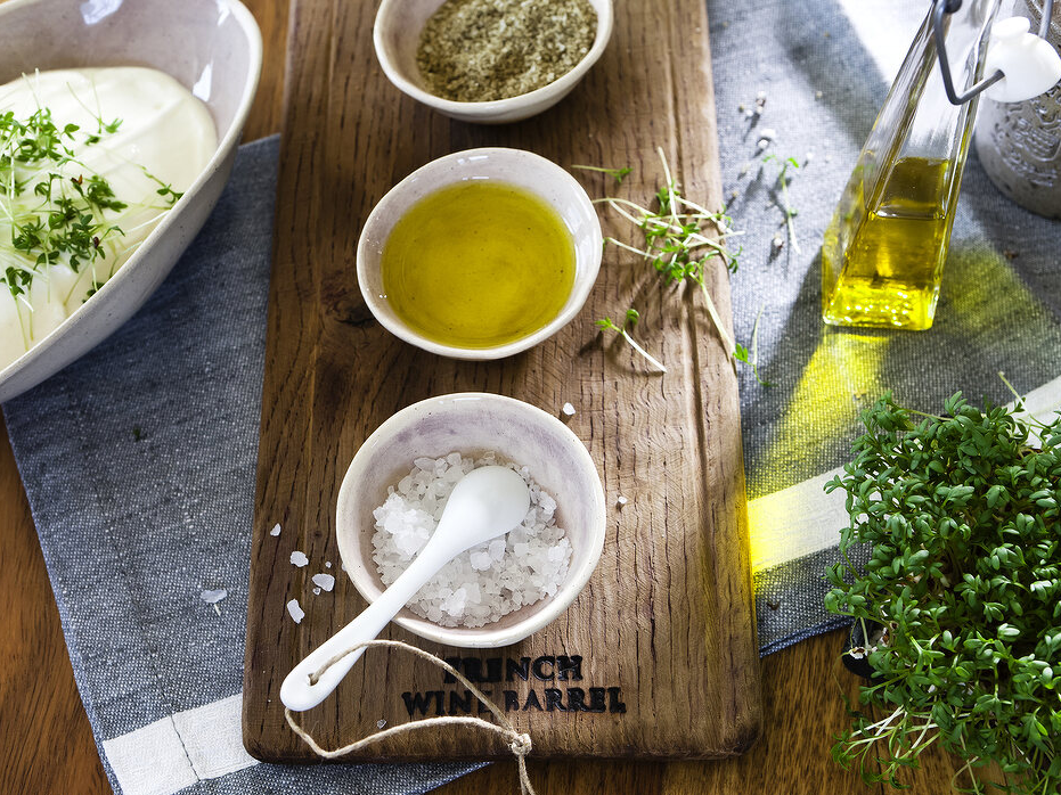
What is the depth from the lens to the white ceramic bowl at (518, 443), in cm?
63.1
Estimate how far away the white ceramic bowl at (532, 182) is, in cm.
66.2
